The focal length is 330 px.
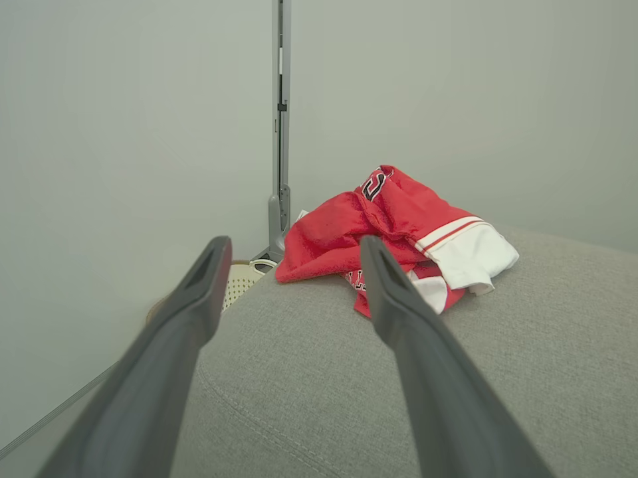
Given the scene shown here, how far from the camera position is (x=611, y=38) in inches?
24.44

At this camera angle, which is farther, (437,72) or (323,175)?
(323,175)

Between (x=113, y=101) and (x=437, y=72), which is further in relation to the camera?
(x=437, y=72)

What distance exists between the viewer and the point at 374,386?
275mm

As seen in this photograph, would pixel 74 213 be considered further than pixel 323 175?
No

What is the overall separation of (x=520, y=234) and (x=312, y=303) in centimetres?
35.2

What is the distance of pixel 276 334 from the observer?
31.8cm

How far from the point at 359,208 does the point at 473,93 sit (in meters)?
0.535

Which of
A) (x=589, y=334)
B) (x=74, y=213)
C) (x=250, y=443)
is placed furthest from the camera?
(x=74, y=213)

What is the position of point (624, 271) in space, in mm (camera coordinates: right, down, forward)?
(375, 40, 429)

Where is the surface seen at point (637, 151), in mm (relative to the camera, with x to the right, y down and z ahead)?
(624, -173, 674)

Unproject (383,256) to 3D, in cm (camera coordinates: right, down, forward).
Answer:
(1.9, 0.5, 10.0)

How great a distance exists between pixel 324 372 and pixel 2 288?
0.426m

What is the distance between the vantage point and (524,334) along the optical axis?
12.67 inches

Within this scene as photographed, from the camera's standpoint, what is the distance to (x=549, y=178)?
75.7cm

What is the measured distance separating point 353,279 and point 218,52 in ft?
1.757

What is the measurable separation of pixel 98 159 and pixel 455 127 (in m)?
0.749

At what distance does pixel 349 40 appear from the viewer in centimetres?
80.4

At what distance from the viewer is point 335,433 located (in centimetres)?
24.9

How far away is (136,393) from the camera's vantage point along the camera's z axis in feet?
0.184

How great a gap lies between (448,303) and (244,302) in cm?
21.6

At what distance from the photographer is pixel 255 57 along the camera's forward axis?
2.338ft

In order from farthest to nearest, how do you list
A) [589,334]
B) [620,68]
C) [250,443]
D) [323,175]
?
[323,175]
[620,68]
[589,334]
[250,443]
